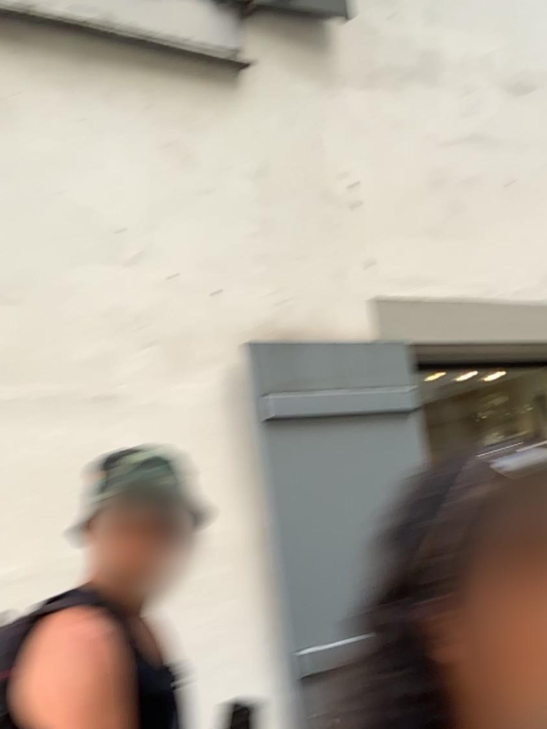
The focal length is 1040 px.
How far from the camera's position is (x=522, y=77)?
14.5 ft

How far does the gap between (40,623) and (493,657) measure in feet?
3.37

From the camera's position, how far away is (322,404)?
10.8 ft

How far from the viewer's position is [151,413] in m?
3.02

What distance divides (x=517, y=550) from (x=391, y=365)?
8.96 ft

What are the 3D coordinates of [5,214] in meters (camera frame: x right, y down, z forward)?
(-0.73, -0.41, 2.88)

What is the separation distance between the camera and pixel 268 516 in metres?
3.11

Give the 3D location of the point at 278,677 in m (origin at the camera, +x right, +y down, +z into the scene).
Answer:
(0.02, 0.92, 3.02)

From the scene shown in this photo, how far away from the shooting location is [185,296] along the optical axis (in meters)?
3.17

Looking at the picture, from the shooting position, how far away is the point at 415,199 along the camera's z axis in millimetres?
3850

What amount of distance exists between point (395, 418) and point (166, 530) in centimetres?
182

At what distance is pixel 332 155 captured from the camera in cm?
365

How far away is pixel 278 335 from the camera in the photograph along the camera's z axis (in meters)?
3.33

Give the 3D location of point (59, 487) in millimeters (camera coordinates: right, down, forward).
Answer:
(-583, 333, 2811)

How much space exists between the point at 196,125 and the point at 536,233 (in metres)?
1.60

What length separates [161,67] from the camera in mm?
3293
